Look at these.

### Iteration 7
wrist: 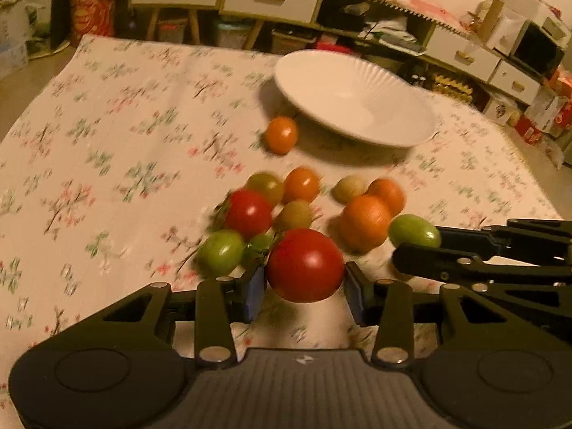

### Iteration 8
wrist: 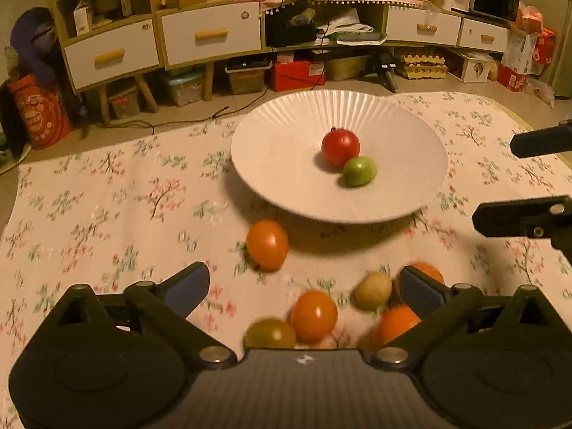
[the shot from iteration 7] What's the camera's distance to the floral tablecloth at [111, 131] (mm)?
approximately 251 mm

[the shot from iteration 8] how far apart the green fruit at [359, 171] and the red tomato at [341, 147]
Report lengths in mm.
approximately 33 mm

